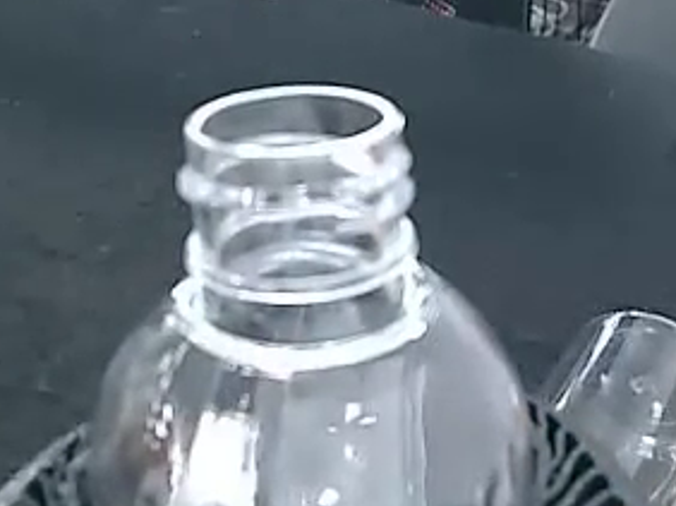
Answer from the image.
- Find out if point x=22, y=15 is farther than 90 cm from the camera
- no
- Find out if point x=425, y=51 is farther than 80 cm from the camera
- no
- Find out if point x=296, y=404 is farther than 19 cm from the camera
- no
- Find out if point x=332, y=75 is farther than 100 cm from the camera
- no
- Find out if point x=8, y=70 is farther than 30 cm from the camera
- yes
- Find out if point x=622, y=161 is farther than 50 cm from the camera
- no
